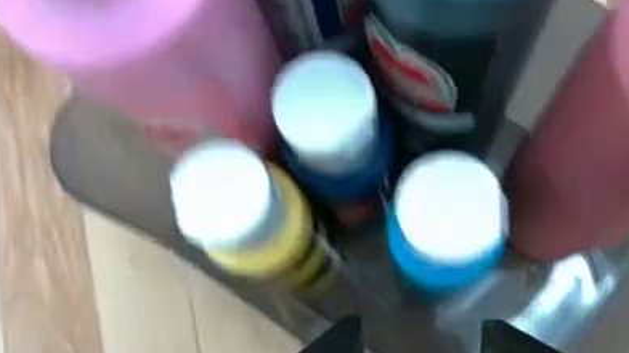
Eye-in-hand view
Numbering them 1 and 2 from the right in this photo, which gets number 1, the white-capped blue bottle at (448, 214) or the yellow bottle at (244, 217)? the white-capped blue bottle
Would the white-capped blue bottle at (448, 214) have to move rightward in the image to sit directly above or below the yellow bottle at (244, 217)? no
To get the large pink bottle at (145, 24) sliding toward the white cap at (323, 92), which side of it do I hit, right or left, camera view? left
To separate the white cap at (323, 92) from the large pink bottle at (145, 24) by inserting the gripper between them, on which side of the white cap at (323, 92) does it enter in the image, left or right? left
